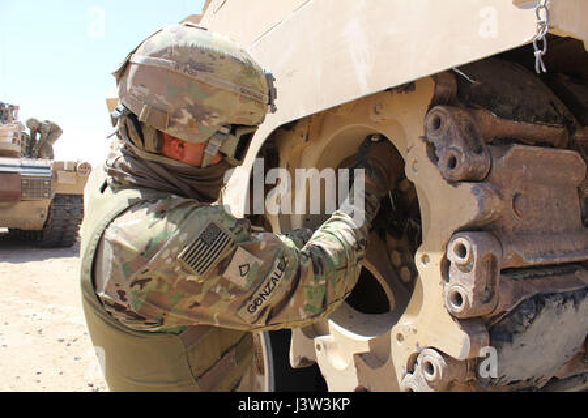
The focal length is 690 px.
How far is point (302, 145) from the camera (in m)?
1.573
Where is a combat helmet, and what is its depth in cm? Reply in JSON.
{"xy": [194, 92], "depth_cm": 123.7}
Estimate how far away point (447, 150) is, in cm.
115.6
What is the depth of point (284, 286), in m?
1.200
